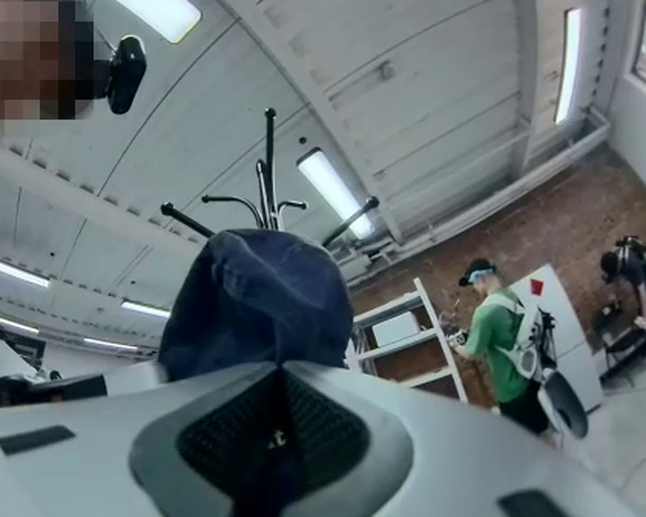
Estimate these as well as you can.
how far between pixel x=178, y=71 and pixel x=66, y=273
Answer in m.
Straight line: 3.115 m.
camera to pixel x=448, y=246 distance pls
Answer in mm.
Pixel x=448, y=246 sits about 3094 mm away.
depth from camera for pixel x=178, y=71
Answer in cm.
Somewhere near 99.8 cm.
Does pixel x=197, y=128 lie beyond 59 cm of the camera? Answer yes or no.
Yes.
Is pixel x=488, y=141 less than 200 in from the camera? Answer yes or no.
Yes.
